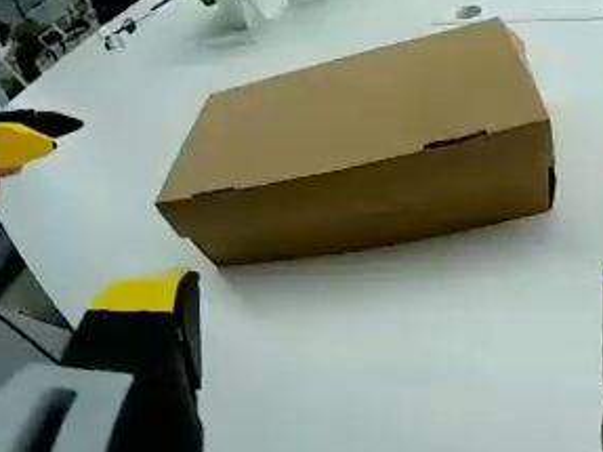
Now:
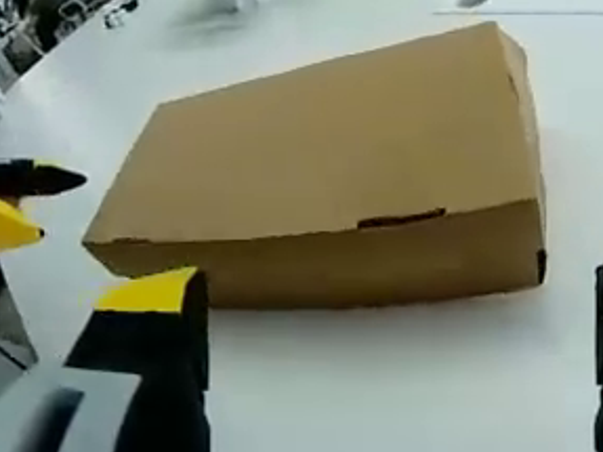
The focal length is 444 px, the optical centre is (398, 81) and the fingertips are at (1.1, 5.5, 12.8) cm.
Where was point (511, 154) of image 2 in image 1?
[525, 96]
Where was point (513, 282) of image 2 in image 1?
[525, 209]
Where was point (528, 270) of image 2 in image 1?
[539, 193]
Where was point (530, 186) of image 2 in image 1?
[543, 113]
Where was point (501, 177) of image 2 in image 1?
[518, 110]
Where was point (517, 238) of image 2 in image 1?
[532, 161]
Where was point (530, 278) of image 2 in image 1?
[541, 202]
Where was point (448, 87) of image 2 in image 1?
[474, 62]
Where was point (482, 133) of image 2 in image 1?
[504, 87]
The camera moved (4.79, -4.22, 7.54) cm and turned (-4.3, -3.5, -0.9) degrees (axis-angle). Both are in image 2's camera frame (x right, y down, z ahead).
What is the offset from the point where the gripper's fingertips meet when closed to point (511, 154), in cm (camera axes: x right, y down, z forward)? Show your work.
Same point in image 1: (525, 96)
Lens distortion: small
With the camera's turn undone = (525, 96) rotated by (4.3, 3.5, 0.9) degrees = (555, 65)
Disparity in y = 65 − 154 = -89 px
Pixels from centre = 65 − 81 = -16 px
Depth = (focal length × move down − pixels from centre × move ahead) ÷ disparity = (444 × (-4.22) − (-16) × 7.54) ÷ (-89) = (-1873.68 − (-120.64)) ÷ (-89) = -1753.04 ÷ (-89) = 19.7 cm
Right of the camera ≈ 5.2 cm
Down from the camera ≈ 3.4 cm
From the fingertips = (right, down, depth) − fingertips = (5.2, 3.4, 19.7) − (1.1, 5.5, 12.8) = (4.1, -2.1, 6.9) cm
Would the fingertips close on that exact spot? no
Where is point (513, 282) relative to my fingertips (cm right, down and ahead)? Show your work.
Same point in image 1: (525, 209)
Lens distortion: too large to triangulate
Depth ≈ 22.3 cm
Right of the camera ≈ 6.4 cm
Down from the camera ≈ 11.2 cm
From the fingertips = (right, down, depth) − fingertips = (6.4, 11.2, 22.3) − (1.1, 5.5, 12.8) = (5.3, 5.7, 9.5) cm
Would the fingertips close on that exact spot? no
